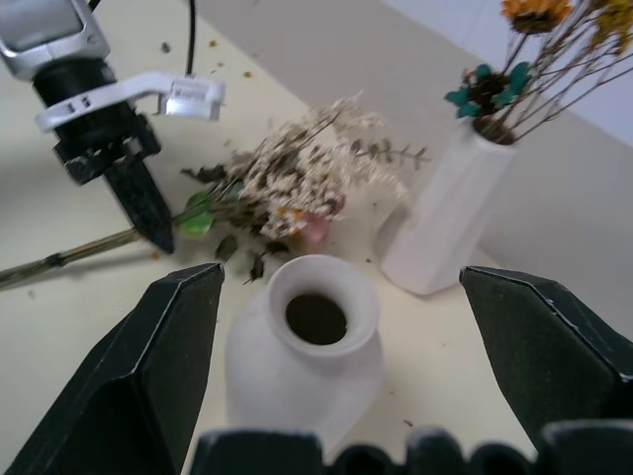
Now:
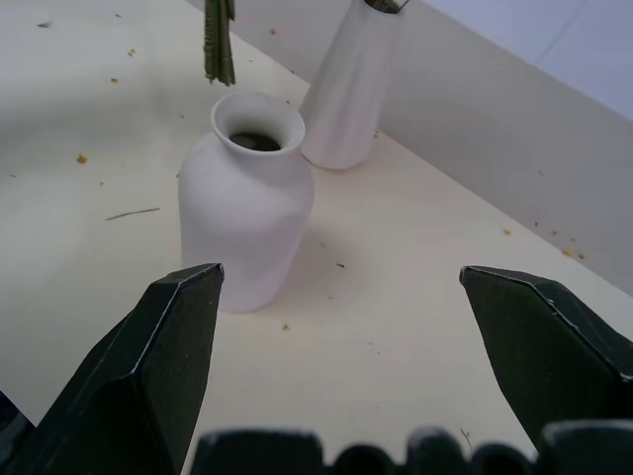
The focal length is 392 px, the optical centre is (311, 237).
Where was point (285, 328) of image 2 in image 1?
out of view
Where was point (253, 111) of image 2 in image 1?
[321, 276]
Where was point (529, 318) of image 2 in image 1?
on the gripper
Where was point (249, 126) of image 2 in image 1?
[313, 291]
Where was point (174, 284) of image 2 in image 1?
on the gripper
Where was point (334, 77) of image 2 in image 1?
[428, 201]
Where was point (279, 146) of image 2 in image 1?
[344, 321]
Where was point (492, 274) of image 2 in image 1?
on the gripper
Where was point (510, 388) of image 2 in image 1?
on the gripper
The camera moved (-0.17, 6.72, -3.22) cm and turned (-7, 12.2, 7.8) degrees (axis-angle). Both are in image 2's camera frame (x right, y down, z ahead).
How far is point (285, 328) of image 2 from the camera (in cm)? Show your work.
Same point in image 1: out of view, so can't triangulate
Depth ≈ 28.2 cm
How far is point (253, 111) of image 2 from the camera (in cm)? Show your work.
Same point in image 1: (321, 276)
Lens distortion: small
Without the rotation = (321, 276) rotated by (7, -12.2, -7.8) degrees = (239, 232)
Parallax in y = 232 - 111 = 121 px
Pixels from centre = 232 - 237 = -5 px
Depth = (focal length · move down - pixels from centre · move ahead) / parallax = (392 · 6.72 - (-5) · (-3.22)) / 121 = (2634.24 - 16.1) / 121 = 2618.14 / 121 = 21.6 cm
